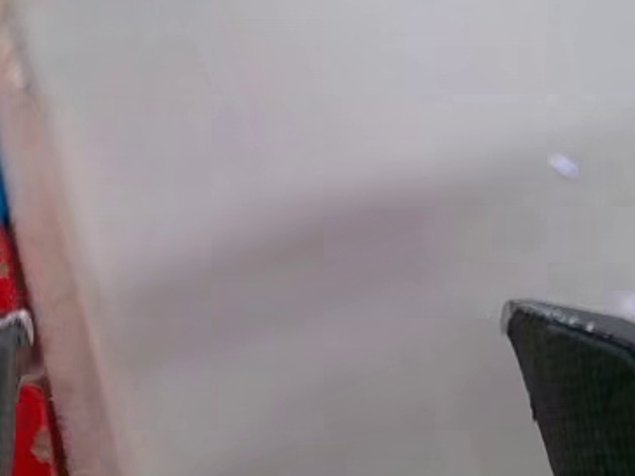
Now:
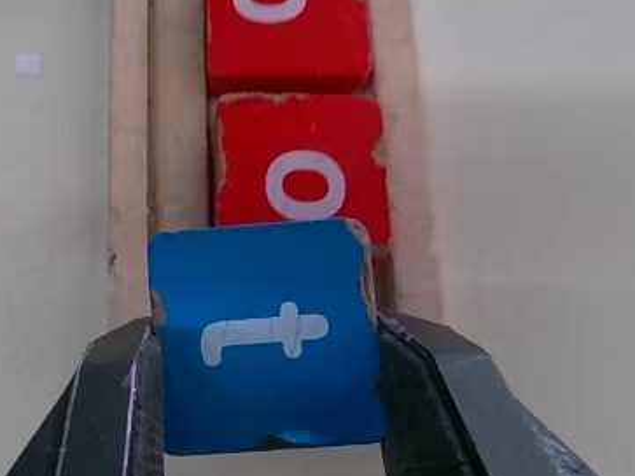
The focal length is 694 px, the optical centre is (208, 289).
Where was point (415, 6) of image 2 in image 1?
[72, 258]
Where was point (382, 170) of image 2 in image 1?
[46, 464]
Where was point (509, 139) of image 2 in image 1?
[198, 372]
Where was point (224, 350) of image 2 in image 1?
out of view
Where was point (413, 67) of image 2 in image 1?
[76, 328]
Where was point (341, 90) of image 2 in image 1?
hidden
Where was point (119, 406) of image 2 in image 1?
on the gripper
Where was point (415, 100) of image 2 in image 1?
[84, 364]
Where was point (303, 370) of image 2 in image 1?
out of view
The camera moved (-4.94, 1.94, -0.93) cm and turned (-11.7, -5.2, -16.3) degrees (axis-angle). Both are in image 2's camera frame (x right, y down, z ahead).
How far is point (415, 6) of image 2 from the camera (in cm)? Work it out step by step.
In image 1: (72, 258)
Lens distortion: small
With the camera's turn undone = (72, 258) rotated by (11.7, 5.2, 16.3) degrees = (167, 86)
Parallax in x = 167 - 415 = -248 px
Pixels from centre = 167 - 208 = -41 px
Depth = (focal length × move right - pixels from centre × move ahead) / parallax = (694 × (-4.94) - (-41) × (-0.93)) / (-248) = (-3428.36 - 38.13) / (-248) = -3466.49 / (-248) = 14.0 cm
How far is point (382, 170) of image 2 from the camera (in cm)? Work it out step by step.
In image 1: (46, 464)
Lens distortion: small
With the camera's turn undone = (46, 464) rotated by (11.7, 5.2, 16.3) degrees = (93, 278)
Parallax in x = 93 - 382 = -289 px
Pixels from centre = 93 - 208 = -115 px
Depth = (focal length × move right - pixels from centre × move ahead) / parallax = (694 × (-4.94) - (-115) × (-0.93)) / (-289) = (-3428.36 - 106.95) / (-289) = -3535.31 / (-289) = 12.2 cm
